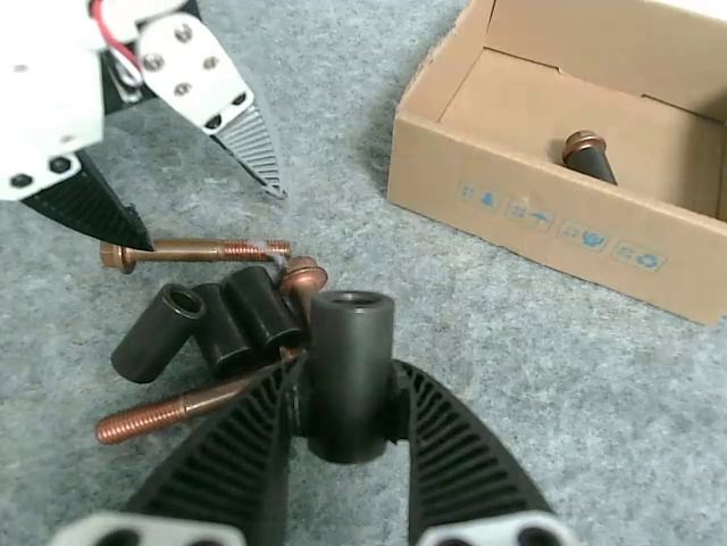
What depth does the camera see the spot at pixel <533, 171> at (cm)? Leave out the unit. Answer: 19.2
Depth estimate for the upright black sleeve at <350, 370>, please. Report lengths in cm. Leave out the unit. Answer: 11.4
Would you say the spot at pixel <123, 387> or the spot at pixel <148, 505> is farther from the camera? Answer: spot at pixel <123, 387>
Which is farther away in this picture, the spot at pixel <259, 147> or the spot at pixel <491, 510>? Answer: spot at pixel <259, 147>
Camera distance of the spot at pixel <233, 325> (cm)? Leave out the unit. Answer: 18.5
Camera-to-spot at pixel <553, 79> range (cm)? Leave out the unit. Answer: 30.5
